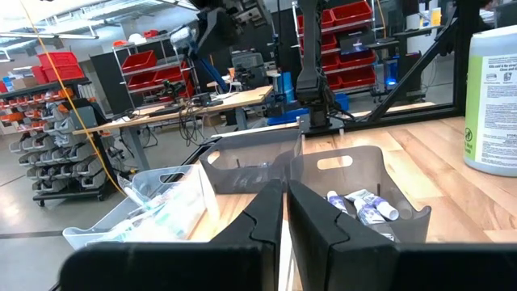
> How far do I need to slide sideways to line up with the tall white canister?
332mm right
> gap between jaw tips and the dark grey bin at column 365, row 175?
355mm
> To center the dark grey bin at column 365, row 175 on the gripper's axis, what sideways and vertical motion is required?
159mm right; 131mm down
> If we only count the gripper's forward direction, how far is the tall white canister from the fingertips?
283mm
